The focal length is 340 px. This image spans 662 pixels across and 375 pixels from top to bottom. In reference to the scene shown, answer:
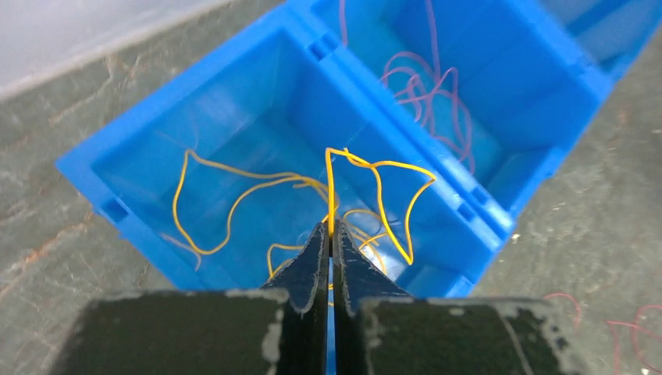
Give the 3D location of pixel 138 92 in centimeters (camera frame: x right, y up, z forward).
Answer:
(-16.8, 8.1, 28.3)

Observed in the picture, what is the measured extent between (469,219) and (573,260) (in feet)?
0.773

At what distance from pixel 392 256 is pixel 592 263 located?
0.237 m

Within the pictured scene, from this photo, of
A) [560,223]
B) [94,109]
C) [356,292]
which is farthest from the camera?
[560,223]

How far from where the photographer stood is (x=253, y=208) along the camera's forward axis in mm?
283

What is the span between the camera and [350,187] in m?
0.304

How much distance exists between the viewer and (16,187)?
0.818 ft

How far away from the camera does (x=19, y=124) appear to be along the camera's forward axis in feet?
0.845

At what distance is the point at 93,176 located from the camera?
0.164m

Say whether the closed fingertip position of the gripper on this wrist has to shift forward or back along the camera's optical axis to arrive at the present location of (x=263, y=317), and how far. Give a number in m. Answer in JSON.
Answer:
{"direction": "back", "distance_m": 0.117}

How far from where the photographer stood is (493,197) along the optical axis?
31.9 centimetres

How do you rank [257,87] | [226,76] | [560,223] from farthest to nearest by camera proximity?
[560,223] → [257,87] → [226,76]

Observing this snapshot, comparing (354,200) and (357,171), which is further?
(354,200)

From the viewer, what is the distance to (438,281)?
0.906 ft

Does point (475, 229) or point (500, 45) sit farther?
point (500, 45)

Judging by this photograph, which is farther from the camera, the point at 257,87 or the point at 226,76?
the point at 257,87

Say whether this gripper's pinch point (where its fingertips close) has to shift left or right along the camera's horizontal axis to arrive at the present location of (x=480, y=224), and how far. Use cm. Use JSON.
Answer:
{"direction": "right", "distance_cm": 9.3}

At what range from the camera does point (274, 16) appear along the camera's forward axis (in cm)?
20.0

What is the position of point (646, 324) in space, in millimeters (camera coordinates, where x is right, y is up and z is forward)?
(342, -151, 367)

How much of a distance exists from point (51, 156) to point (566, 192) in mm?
493

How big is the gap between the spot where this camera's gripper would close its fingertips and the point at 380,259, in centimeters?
16.2

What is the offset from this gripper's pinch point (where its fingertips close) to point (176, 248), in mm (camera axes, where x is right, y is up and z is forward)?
(-83, -13, 30)

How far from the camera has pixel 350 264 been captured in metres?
0.097

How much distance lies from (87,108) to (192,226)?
130 mm

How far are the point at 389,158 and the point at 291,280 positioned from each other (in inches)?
5.93

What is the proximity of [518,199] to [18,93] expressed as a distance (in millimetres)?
416

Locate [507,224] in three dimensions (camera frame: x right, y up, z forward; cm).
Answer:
(11.0, -2.4, 21.5)
